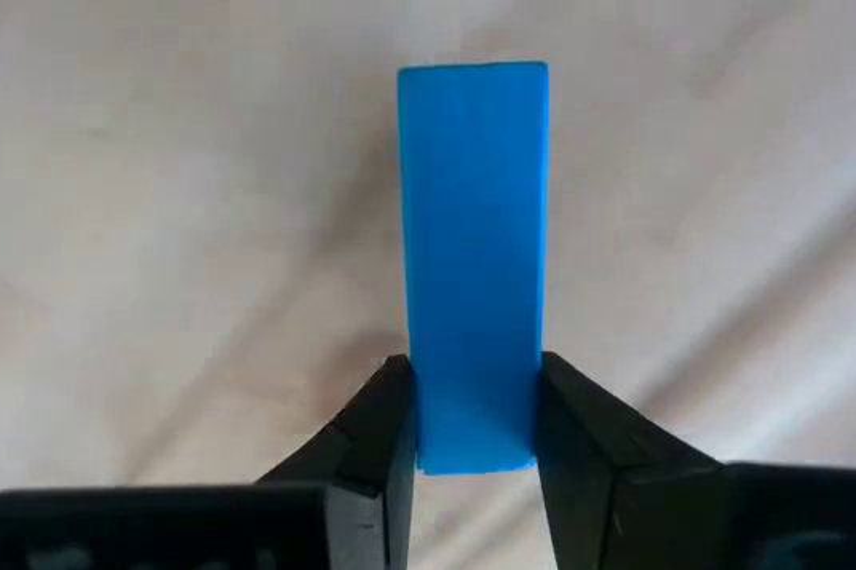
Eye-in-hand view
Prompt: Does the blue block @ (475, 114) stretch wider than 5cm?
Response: No.

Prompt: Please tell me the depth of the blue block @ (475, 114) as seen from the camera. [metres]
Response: 0.082m.

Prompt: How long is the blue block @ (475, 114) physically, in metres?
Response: 0.071m.

